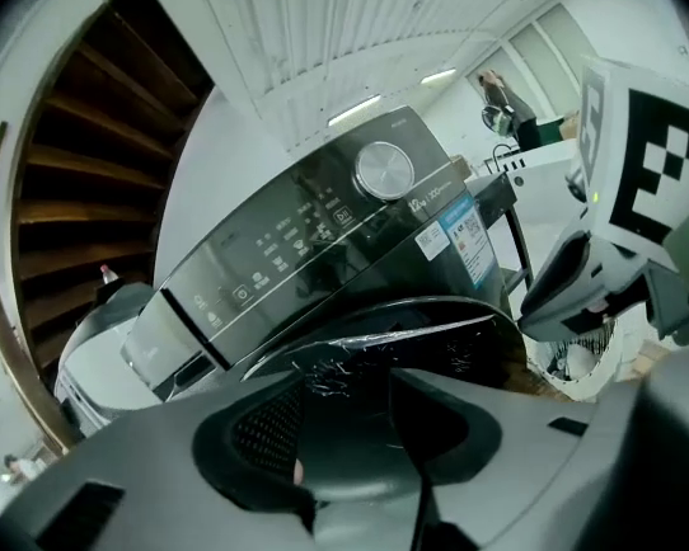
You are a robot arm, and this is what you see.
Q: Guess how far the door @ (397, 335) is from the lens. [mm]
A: 187
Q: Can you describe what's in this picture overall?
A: A wide-angle view shows a dark washing machine with a control panel, a round knob and stickers, seen just beyond the jaws of a gripper. Wooden stairs rise on the left, and another device with a black-and-white square marker is on the right. In the background there is a person near a white sink or counter, under ceiling lights.
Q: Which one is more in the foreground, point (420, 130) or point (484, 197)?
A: point (420, 130)
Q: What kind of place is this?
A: It is an indoor room with white walls, a ribbed white ceiling and a wooden staircase.
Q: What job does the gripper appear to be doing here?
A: Apparently operating or loading a washing machine
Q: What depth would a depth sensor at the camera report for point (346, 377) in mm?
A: 187
